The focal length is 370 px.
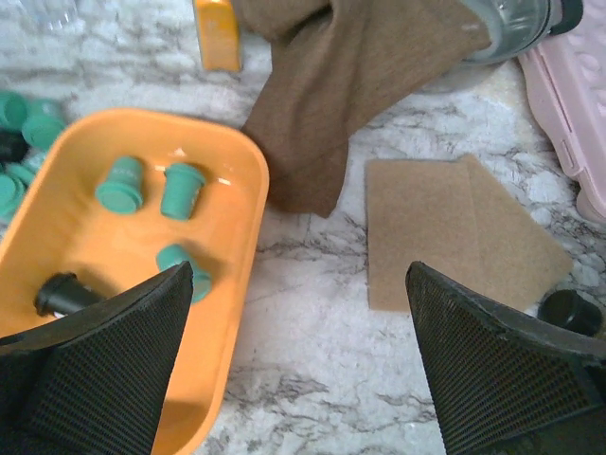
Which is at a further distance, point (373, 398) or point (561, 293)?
point (561, 293)

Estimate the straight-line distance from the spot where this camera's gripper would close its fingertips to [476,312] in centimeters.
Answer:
7.4

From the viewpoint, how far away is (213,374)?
0.932ft

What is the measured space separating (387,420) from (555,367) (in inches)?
10.30

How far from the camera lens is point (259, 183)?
29.0 centimetres

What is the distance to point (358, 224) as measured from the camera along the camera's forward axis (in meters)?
0.354

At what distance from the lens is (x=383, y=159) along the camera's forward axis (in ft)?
1.267

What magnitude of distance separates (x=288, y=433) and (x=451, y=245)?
8.27 inches

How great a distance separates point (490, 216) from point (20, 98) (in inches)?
17.89

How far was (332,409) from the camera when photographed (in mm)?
290

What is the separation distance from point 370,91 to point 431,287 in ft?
0.852

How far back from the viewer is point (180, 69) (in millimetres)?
400

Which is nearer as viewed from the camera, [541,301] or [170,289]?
[170,289]

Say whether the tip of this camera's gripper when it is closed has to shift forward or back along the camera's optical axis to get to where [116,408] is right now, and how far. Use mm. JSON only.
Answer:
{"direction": "back", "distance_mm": 60}

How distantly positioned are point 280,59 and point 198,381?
27.3 centimetres

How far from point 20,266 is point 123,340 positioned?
221 mm

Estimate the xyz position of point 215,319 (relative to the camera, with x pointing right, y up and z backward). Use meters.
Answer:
(-0.072, -0.073, -0.300)

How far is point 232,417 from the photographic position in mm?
279

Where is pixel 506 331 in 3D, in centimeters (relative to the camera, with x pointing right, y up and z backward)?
(4.5, -2.3, -8.2)

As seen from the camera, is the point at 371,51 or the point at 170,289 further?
the point at 371,51

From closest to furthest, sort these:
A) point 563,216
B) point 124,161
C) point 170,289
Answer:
point 170,289 → point 124,161 → point 563,216

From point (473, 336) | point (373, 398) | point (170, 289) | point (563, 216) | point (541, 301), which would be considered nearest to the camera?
point (473, 336)

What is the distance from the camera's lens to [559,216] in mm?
385

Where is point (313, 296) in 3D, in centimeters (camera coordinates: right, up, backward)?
(0.8, -5.7, -32.2)

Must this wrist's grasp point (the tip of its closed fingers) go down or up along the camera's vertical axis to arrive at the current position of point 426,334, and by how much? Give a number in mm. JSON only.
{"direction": "down", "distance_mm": 18}

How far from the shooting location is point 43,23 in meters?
0.401

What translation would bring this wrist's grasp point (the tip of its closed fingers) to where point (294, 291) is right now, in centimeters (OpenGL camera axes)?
(-0.4, -3.5, -17.3)
